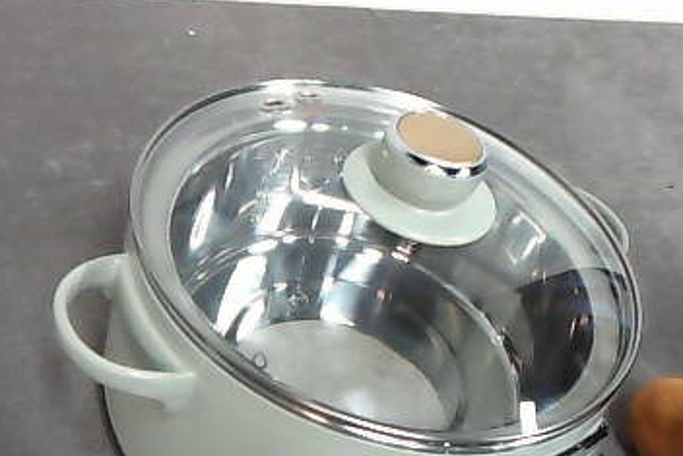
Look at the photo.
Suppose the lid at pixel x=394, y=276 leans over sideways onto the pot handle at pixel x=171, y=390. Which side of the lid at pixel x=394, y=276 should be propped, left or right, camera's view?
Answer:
left
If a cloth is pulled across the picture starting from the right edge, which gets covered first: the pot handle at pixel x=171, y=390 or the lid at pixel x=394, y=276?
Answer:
the lid
